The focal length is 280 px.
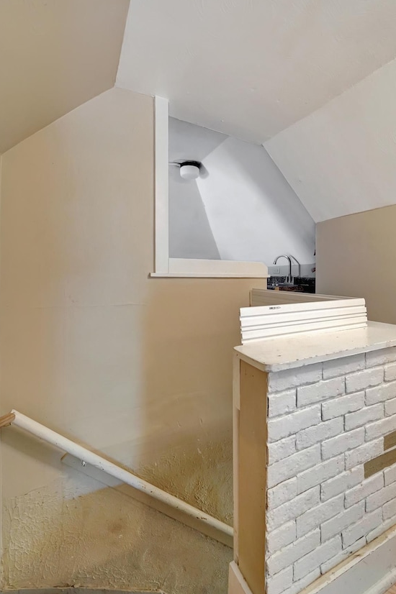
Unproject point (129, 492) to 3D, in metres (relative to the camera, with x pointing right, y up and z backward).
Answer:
(-0.38, -1.09, -1.58)

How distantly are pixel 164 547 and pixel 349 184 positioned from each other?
2450mm

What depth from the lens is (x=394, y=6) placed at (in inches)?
37.7

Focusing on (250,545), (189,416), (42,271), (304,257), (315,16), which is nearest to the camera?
(250,545)

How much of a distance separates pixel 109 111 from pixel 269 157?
1257mm

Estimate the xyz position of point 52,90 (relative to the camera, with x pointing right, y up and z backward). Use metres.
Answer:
(-0.62, 0.89, -1.18)

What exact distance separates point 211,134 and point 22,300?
5.54 feet

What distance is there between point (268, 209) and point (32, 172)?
1899mm

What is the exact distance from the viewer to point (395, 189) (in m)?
1.51

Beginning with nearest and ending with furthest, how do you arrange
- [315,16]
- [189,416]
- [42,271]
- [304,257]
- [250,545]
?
[250,545], [315,16], [42,271], [189,416], [304,257]

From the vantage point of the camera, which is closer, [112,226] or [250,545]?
[250,545]

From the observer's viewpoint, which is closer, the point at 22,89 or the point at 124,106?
the point at 22,89

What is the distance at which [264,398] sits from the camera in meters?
0.65

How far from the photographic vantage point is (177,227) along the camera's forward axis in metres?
2.56

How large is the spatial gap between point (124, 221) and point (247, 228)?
1465mm

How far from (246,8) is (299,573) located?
1.82 meters

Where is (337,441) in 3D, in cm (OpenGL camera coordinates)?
(38, -39, -76)

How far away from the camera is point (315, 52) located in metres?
1.18

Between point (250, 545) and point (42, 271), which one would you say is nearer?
point (250, 545)

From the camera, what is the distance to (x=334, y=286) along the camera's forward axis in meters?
2.01

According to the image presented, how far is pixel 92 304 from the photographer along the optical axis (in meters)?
1.46

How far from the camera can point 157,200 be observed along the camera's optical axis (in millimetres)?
1547

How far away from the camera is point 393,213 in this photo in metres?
1.58
